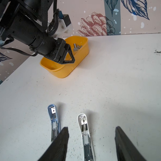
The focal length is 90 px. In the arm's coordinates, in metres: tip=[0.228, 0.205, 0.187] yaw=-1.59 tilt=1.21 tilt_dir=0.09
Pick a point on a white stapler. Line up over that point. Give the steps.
White stapler: at (85, 129)
Where the gripper would land: (109, 150)
Offset right in the image ≈ -0.063 m
Offset up in the image ≈ 0.044 m
Image right, in the arm's axes = (cos(yaw), sin(yaw)) = (cos(-1.59), sin(-1.59)) = (-0.019, -1.000)
Image up, in the arm's axes = (-sin(yaw), cos(yaw)) = (1.000, -0.019)
Move = offset right · image right + offset up · image up = -0.063 · (-0.019, -1.000) + 0.044 · (1.000, -0.019) = (0.045, 0.062) m
New position = tip + move = (0.228, 0.205) + (0.045, 0.062) = (0.273, 0.267) m
Length of the move = √(0.045² + 0.062²) = 0.077 m
Already lined up (within 0.02 m)? 0.077 ≥ 0.02, so no
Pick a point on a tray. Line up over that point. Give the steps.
Tray: at (63, 72)
Where the gripper would land: (109, 150)
Offset right in the image ≈ -0.159 m
Offset up in the image ≈ 0.256 m
Image right, in the arm's axes = (cos(yaw), sin(yaw)) = (cos(-1.59), sin(-1.59)) = (-0.019, -1.000)
Image up, in the arm's axes = (-sin(yaw), cos(yaw)) = (1.000, -0.019)
Move = offset right · image right + offset up · image up = -0.159 · (-0.019, -1.000) + 0.256 · (1.000, -0.019) = (0.259, 0.154) m
New position = tip + move = (0.228, 0.205) + (0.259, 0.154) = (0.487, 0.359) m
Length of the move = √(0.259² + 0.154²) = 0.301 m
Already lined up (within 0.02 m)? 0.301 ≥ 0.02, so no
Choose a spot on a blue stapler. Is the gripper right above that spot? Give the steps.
Blue stapler: at (54, 118)
Where the gripper would land: (109, 150)
Offset right in the image ≈ -0.164 m
Offset up in the image ≈ 0.079 m
Image right, in the arm's axes = (cos(yaw), sin(yaw)) = (cos(-1.59), sin(-1.59)) = (-0.019, -1.000)
Image up, in the arm's axes = (-sin(yaw), cos(yaw)) = (1.000, -0.019)
Move = offset right · image right + offset up · image up = -0.164 · (-0.019, -1.000) + 0.079 · (1.000, -0.019) = (0.082, 0.162) m
New position = tip + move = (0.228, 0.205) + (0.082, 0.162) = (0.310, 0.367) m
Length of the move = √(0.082² + 0.162²) = 0.182 m
Lined up (within 0.02 m)? 0.182 ≥ 0.02, so no
